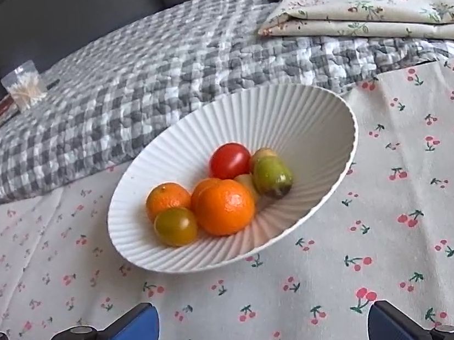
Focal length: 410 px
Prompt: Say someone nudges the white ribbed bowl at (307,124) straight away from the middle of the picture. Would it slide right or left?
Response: Right

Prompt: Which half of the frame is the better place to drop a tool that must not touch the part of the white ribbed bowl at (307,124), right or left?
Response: Left

